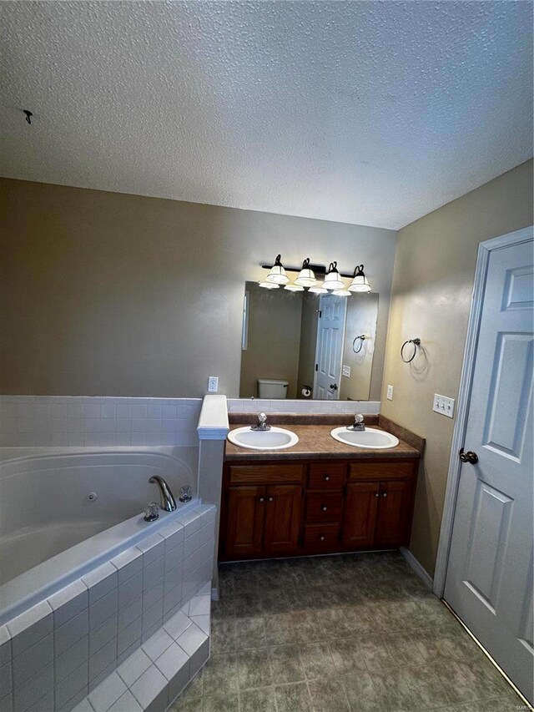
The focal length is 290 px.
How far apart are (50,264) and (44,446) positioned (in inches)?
50.1

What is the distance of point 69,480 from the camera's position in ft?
6.44

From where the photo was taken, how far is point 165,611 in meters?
1.33

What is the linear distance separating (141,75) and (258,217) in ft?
3.91

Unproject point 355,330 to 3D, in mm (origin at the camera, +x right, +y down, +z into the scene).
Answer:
(743, -216, 2410)

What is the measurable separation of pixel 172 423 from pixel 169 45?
2.02m

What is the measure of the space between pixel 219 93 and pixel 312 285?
134 cm

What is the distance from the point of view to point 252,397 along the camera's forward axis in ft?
7.56

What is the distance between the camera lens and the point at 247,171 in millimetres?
1641

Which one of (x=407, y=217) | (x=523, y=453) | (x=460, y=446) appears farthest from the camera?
(x=407, y=217)

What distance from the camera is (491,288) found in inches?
59.4

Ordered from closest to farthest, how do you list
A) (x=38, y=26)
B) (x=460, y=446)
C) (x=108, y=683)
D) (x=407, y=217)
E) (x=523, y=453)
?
(x=38, y=26), (x=108, y=683), (x=523, y=453), (x=460, y=446), (x=407, y=217)

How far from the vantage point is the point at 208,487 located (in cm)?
155

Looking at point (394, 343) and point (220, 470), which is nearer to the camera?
point (220, 470)

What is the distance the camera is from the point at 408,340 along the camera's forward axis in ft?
6.98

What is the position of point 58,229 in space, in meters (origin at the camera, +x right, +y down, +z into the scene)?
(-1.43, -0.86, 1.98)

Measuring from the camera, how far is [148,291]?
2.12m

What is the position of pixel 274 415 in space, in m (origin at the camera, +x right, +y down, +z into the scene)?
(0.06, 0.47, 2.30)

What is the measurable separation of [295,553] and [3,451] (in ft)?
6.80

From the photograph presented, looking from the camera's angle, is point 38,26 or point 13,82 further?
point 13,82

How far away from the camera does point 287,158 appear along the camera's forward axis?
58.5 inches

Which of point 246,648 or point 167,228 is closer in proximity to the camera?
point 246,648

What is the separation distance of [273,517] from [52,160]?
8.26ft
